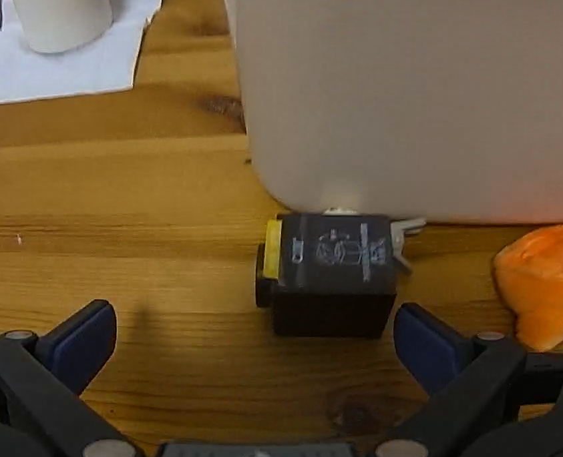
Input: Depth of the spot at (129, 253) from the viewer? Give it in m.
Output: 0.200 metres
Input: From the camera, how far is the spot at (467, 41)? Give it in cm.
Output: 12.0 centimetres
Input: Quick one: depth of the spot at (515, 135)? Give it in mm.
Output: 148 millimetres
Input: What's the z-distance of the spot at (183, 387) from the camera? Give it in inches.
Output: 6.5 inches
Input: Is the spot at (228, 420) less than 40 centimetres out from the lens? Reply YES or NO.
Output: YES
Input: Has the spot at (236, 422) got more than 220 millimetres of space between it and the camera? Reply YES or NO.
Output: NO
